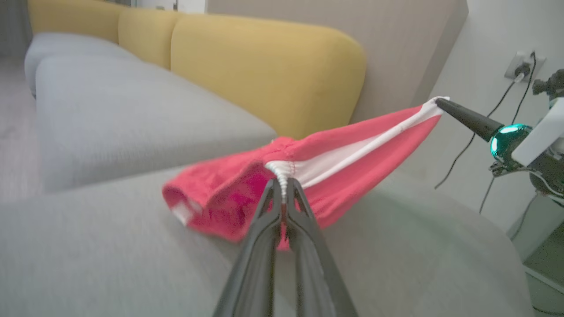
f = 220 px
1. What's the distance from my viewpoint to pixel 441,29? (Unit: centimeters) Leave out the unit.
67.0
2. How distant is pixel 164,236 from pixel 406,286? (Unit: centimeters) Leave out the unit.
24.9
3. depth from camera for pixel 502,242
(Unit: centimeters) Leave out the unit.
37.5
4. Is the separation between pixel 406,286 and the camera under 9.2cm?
No
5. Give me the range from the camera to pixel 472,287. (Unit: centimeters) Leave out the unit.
25.1
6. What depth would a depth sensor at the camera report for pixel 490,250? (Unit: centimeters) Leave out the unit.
33.4
